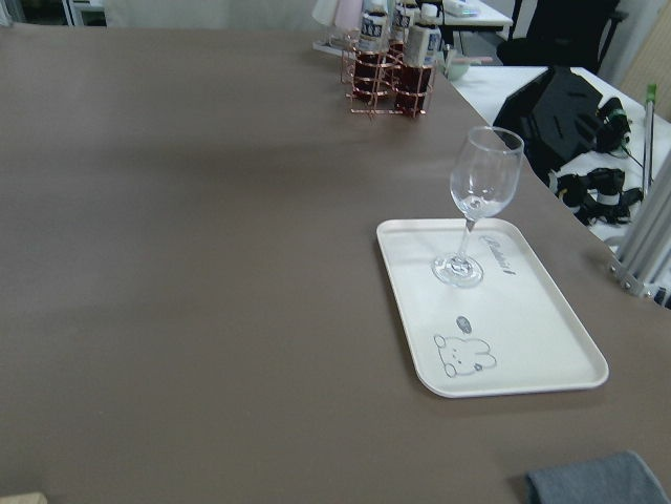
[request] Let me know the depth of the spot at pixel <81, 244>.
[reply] 66.0cm.
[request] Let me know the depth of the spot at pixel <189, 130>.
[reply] 92.1cm.
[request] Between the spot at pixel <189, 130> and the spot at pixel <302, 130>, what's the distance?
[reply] 21.5cm.
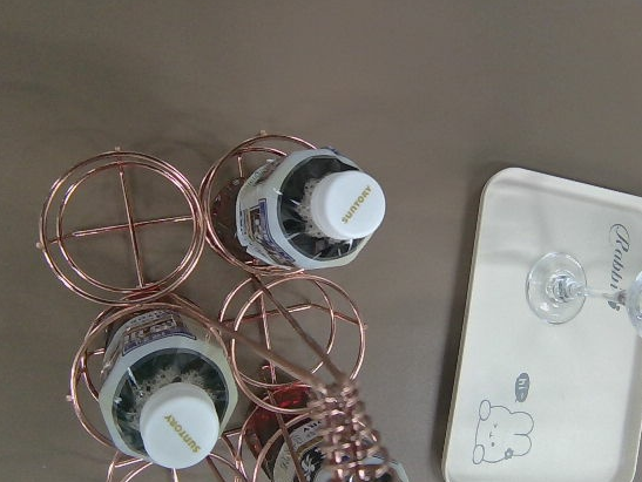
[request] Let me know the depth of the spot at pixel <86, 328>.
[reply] 40.9cm.
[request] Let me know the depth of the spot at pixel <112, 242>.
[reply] 41.4cm.
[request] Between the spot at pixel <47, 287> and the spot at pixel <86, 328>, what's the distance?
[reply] 4.1cm.
